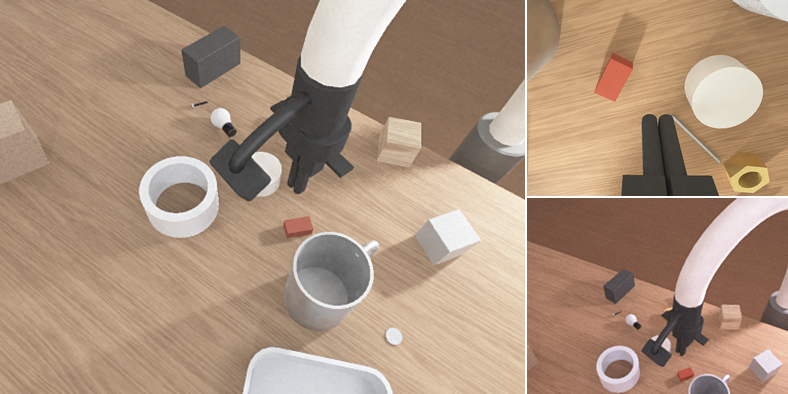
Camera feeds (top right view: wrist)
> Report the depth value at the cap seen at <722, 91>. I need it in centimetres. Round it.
approx. 18 centimetres
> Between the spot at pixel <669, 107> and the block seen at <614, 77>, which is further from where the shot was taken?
the spot at pixel <669, 107>
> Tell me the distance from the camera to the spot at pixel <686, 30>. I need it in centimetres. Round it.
approx. 18 centimetres
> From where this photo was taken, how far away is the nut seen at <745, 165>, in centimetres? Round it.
approx. 24 centimetres
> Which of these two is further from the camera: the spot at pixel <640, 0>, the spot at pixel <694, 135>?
the spot at pixel <694, 135>
